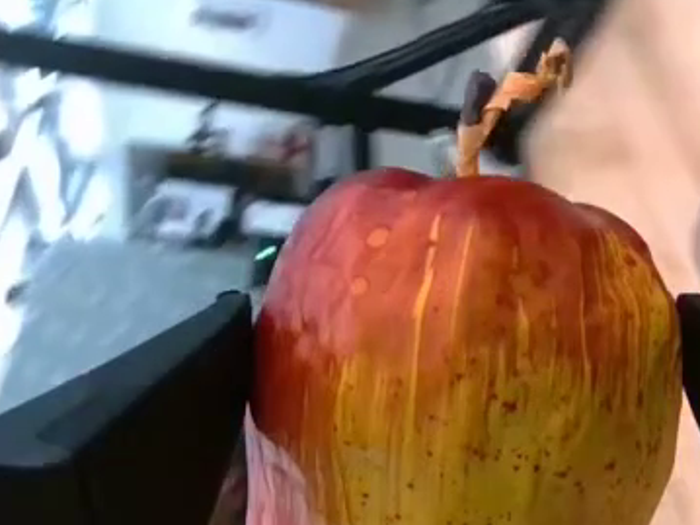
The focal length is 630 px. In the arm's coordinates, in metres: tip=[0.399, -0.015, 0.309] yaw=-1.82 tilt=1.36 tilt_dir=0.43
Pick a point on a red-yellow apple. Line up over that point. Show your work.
Red-yellow apple: pixel (457, 363)
Where the gripper would land: (474, 315)
Gap right in the picture: about 0.020 m, ignoring height (the point only appears left of the landing spot because of the viewpoint)
Gap up in the picture: about -0.014 m
Picture right, in the arm's axes = (cos(yaw), sin(yaw)) = (cos(-1.82), sin(-1.82)) = (-0.247, -0.969)
Picture up, in the arm's axes = (-sin(yaw), cos(yaw)) = (0.969, -0.247)
Move = gap right * picture right + gap up * picture up = 0.020 * (-0.247, -0.969) + (-0.014) * (0.969, -0.247) = (-0.019, -0.016) m
Goal = tip + move = (0.399, -0.015) + (-0.019, -0.016) = (0.380, -0.031) m
Distance to move = sqrt((-0.019)^2 + (-0.016)^2) = 0.025 m
Already lined up (within 0.02 m)? 0.025 >= 0.02, so no
